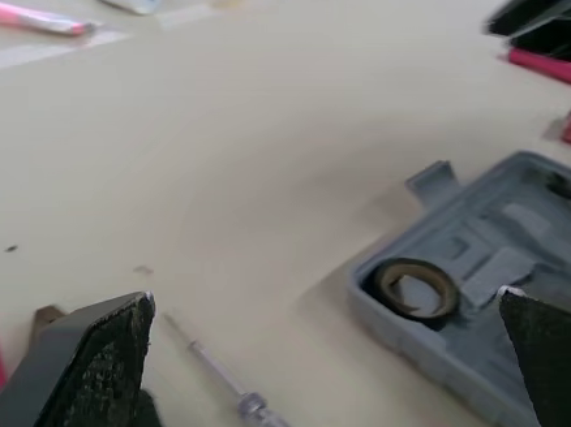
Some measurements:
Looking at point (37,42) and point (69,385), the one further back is point (37,42).
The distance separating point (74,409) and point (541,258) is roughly 0.27 m.
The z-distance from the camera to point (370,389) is 0.21 m.
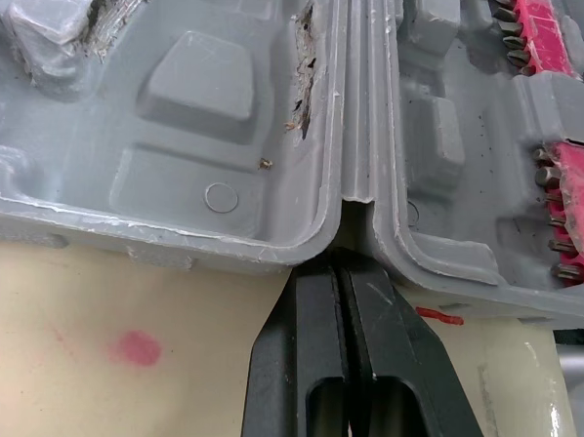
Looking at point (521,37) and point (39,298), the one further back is point (521,37).
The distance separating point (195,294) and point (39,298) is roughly 0.04 m.
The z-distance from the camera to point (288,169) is 0.10 m.
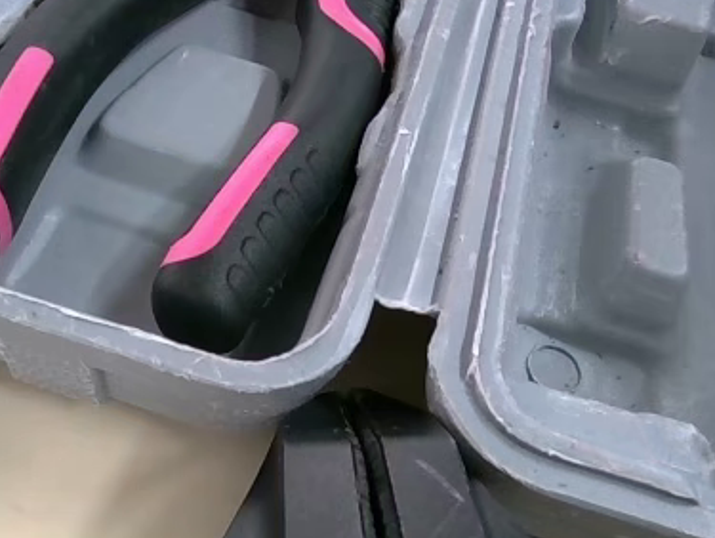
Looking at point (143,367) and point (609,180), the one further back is point (609,180).
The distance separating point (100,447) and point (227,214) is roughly 0.04 m.
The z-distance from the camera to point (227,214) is 0.09 m.
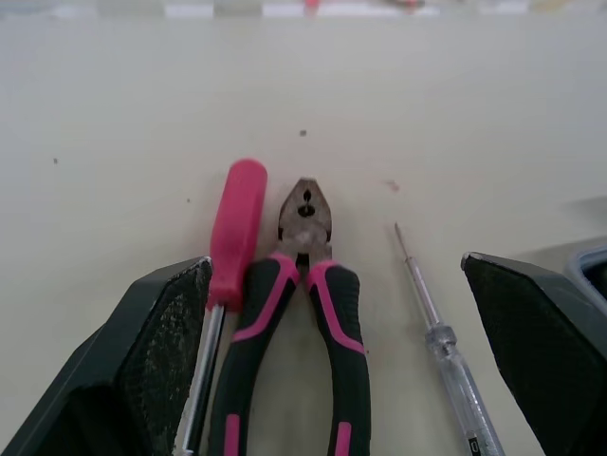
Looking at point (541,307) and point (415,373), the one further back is point (415,373).
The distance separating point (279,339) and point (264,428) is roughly 0.04 m.
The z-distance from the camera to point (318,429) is 0.13 m.
